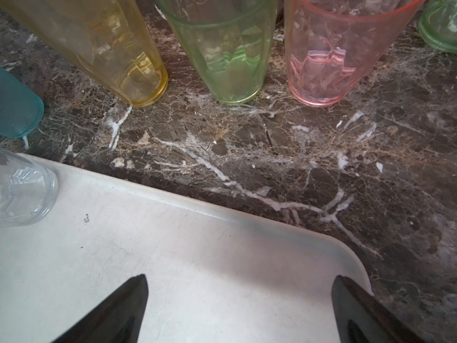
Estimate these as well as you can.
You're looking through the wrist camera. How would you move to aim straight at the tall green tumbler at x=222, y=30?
0.008 m left / 0.109 m up
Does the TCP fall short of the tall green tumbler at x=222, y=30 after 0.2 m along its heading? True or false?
false
